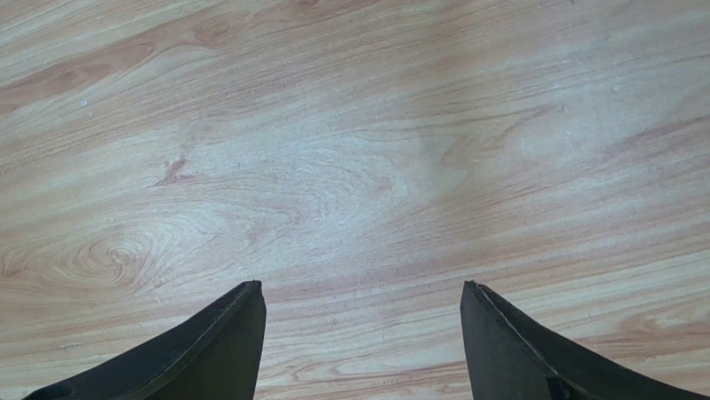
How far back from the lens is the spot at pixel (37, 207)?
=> 30.5 centimeters
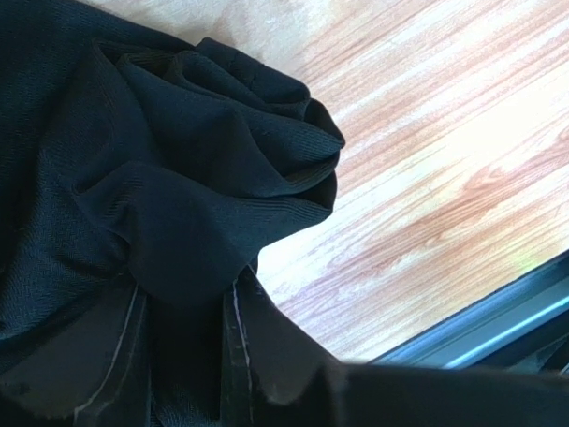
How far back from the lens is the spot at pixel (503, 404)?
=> 3.6 centimeters
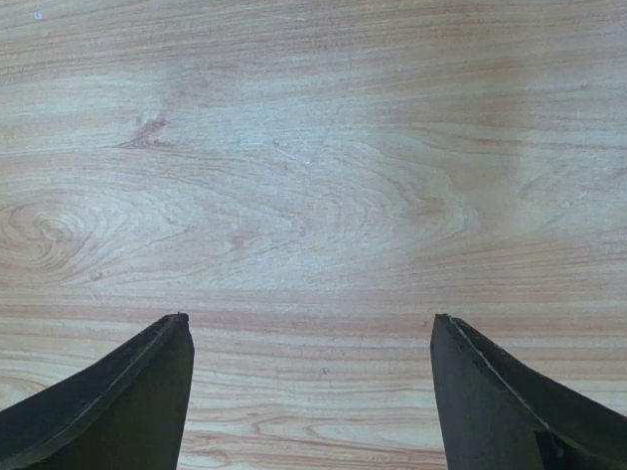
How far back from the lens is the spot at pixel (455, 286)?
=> 23.5 centimeters
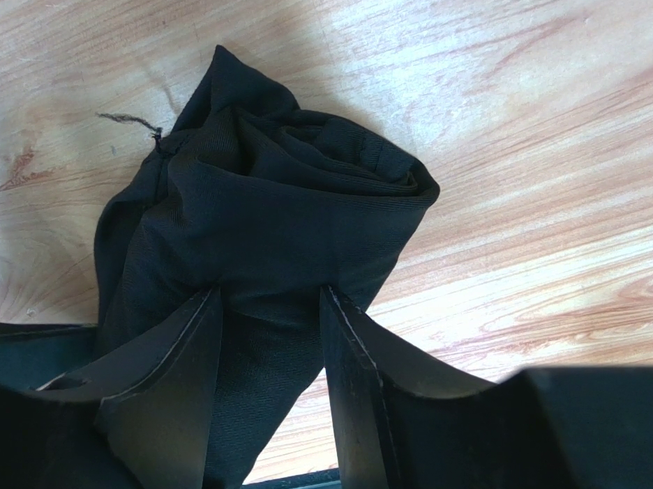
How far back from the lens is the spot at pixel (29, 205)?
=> 16.1 centimeters
